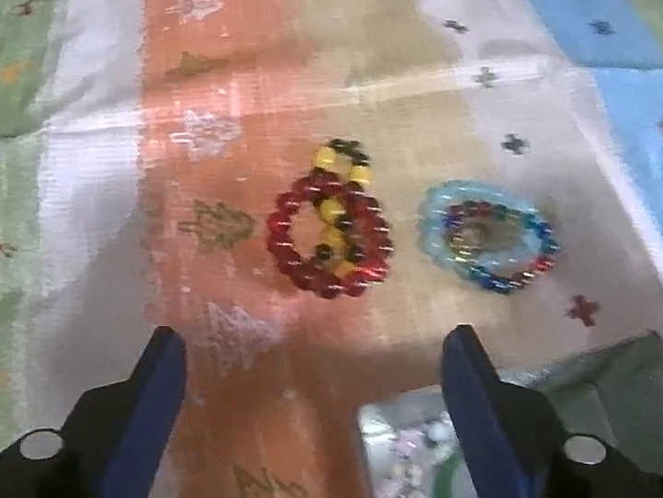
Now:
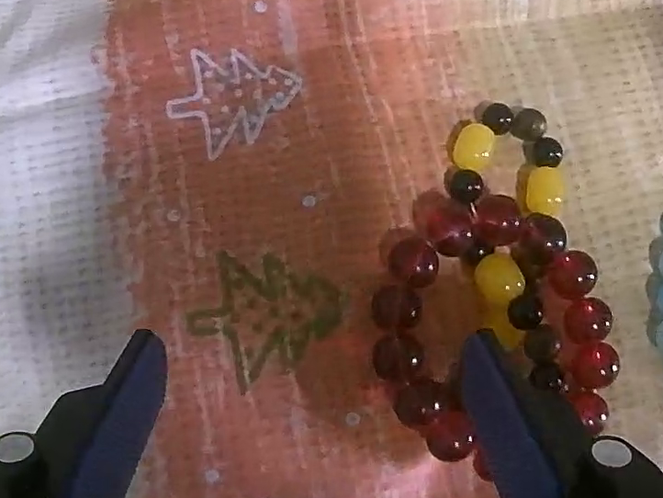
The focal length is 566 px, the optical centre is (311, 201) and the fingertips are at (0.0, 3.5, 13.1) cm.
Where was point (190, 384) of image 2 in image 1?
[177, 249]
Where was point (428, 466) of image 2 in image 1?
[297, 298]
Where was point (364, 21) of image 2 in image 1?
[273, 102]
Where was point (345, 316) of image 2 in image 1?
[255, 229]
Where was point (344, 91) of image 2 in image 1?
[260, 133]
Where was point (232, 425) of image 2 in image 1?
[196, 268]
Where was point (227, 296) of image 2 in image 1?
[197, 217]
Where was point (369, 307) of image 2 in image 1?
[268, 226]
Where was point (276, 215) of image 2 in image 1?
[224, 185]
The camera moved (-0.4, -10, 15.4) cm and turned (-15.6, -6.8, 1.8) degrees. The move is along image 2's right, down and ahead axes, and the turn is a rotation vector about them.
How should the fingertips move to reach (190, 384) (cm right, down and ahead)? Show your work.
In image 1: (177, 249)
Lens distortion: small
With the camera's turn undone = (177, 249) rotated by (15.6, 6.8, -1.8) degrees = (245, 97)
Parallax in y = 97 - 384 = -287 px
Pixels from centre = 97 - 201 = -104 px
Depth = (focal length * move down - pixels from centre * move ahead) / parallax = (566 * (-10) - (-104) * 15.4) / (-287) = (-5660 - (-1601.6)) / (-287) = -4058.4 / (-287) = 14.1 cm
Right of the camera ≈ -3.2 cm
Down from the camera ≈ 4.8 cm
From the fingertips = (right, down, depth) - fingertips = (-3.2, 4.8, 14.1) - (0.0, 3.5, 13.1) = (-3.2, 1.3, 1.0) cm
Between the fingers? maybe
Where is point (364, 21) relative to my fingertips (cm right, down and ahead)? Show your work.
In image 1: (273, 102)
Lens distortion: small
With the camera's turn undone = (273, 102) rotated by (15.6, 6.8, -1.8) degrees = (334, -69)
Parallax in y = -69 - 21 = -90 px
Pixels from centre = -69 - 201 = -270 px
Depth = (focal length * move down - pixels from centre * move ahead) / parallax = (566 * (-10) - (-270) * 15.4) / (-90) = (-5660 - (-4158)) / (-90) = -1502 / (-90) = 16.7 cm
Right of the camera ≈ 1.6 cm
Down from the camera ≈ -5.5 cm
From the fingertips = (right, down, depth) - fingertips = (1.6, -5.5, 16.7) - (0.0, 3.5, 13.1) = (1.6, -9.0, 3.6) cm
Between the fingers? no
